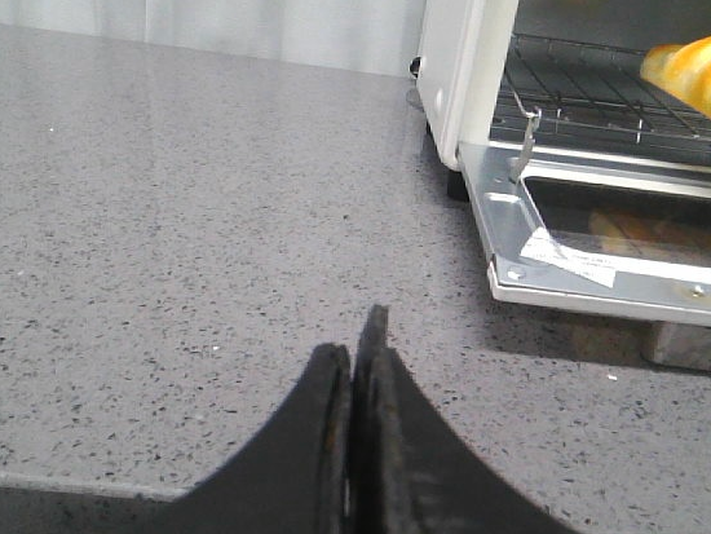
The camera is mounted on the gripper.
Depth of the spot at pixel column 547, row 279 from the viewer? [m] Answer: 0.254
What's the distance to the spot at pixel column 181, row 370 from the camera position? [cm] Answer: 23.0
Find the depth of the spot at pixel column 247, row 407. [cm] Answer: 21.8
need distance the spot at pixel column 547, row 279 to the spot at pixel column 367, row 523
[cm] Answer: 18.5
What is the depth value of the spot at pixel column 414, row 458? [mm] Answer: 79
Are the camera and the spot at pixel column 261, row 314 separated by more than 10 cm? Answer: yep
